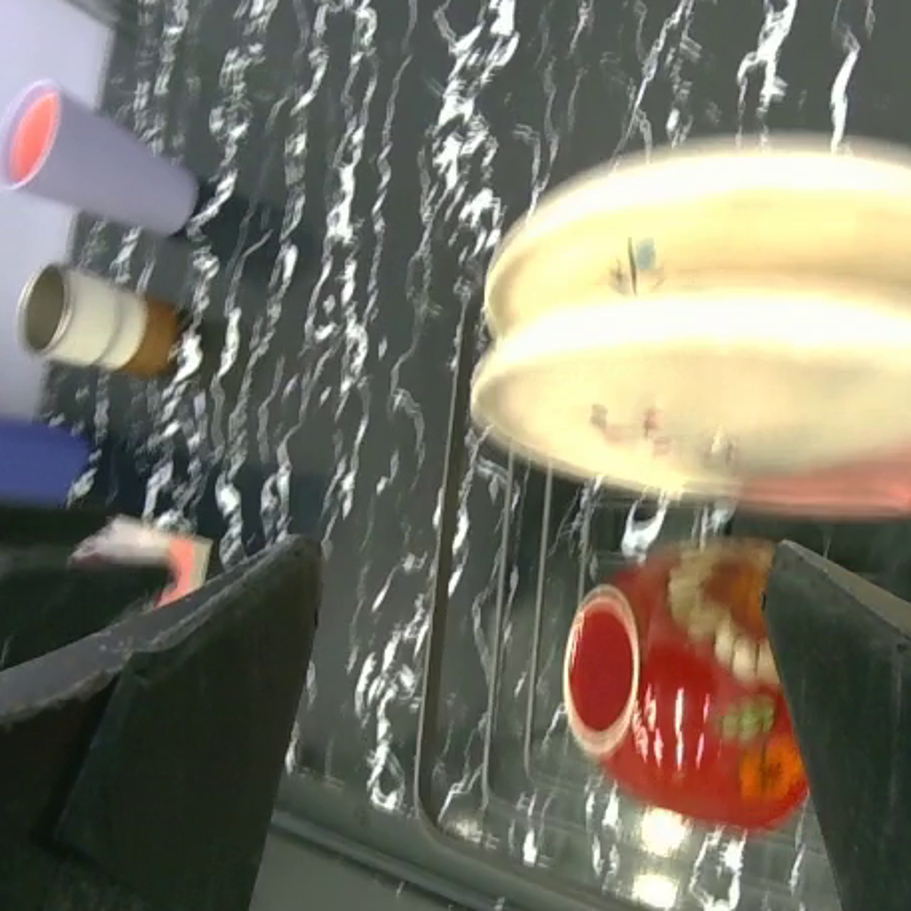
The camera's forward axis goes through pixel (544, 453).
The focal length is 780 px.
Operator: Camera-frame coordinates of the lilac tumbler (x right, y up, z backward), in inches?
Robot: (-14.3, 8.9, -23.0)
